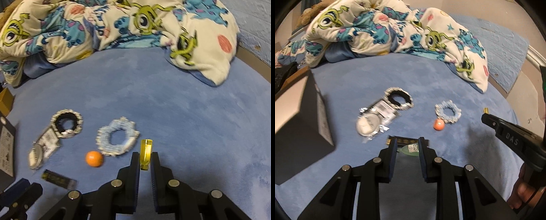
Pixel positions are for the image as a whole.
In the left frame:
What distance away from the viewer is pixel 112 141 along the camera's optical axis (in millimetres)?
212

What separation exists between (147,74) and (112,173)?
243 millimetres

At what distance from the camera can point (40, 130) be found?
0.285 m

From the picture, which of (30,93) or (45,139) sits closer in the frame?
(45,139)

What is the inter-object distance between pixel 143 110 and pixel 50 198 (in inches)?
9.04

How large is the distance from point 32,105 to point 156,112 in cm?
43.0

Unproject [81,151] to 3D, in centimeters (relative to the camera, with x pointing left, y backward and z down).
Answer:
(9.4, -21.8, 6.9)

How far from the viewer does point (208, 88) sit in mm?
253

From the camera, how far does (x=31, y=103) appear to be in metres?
0.405

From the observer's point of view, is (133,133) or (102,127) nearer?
(133,133)

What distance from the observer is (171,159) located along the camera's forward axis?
0.173m

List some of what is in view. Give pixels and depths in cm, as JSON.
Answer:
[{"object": "ball", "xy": [94, 158], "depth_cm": 18.4}]

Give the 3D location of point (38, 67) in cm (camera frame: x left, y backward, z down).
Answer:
(48.9, -55.6, -22.3)

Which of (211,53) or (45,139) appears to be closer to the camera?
(45,139)

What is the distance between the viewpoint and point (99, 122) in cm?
25.7

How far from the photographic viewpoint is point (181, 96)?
255 millimetres

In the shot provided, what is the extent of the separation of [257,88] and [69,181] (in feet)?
1.336

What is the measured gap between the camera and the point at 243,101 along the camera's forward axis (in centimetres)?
20.7
